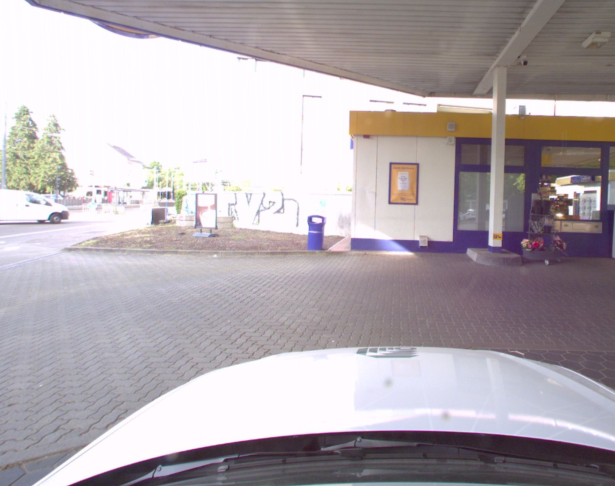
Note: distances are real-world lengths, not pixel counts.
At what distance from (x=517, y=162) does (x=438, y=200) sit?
2.25m

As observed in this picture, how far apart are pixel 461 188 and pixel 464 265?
2.34 m

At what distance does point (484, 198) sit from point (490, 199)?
592 millimetres

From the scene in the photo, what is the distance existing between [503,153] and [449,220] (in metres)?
2.10

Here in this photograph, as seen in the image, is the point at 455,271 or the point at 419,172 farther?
the point at 419,172

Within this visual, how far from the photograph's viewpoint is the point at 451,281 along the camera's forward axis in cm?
623

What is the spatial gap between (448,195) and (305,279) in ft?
14.3

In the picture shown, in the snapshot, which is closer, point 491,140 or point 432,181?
point 491,140

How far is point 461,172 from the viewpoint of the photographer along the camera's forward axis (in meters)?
8.62

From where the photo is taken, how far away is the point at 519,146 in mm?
8219

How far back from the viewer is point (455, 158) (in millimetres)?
8593

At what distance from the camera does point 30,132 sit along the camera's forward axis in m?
73.6

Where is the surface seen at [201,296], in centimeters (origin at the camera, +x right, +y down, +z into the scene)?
(-158, 81, 635)

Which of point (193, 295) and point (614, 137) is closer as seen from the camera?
point (193, 295)

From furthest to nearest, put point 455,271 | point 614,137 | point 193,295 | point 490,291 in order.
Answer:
point 614,137, point 455,271, point 193,295, point 490,291

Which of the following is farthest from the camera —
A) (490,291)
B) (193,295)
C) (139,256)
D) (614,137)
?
(139,256)

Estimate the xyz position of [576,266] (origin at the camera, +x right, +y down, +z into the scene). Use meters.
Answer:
(5.75, 0.56, 6.94)

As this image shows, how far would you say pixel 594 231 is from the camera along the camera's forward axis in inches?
313

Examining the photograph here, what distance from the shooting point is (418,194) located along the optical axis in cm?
887

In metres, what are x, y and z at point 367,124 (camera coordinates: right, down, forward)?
(1.54, -2.93, 8.93)

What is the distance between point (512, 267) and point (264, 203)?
41.8ft

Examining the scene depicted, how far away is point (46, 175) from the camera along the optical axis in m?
71.7

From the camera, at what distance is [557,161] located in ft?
36.8
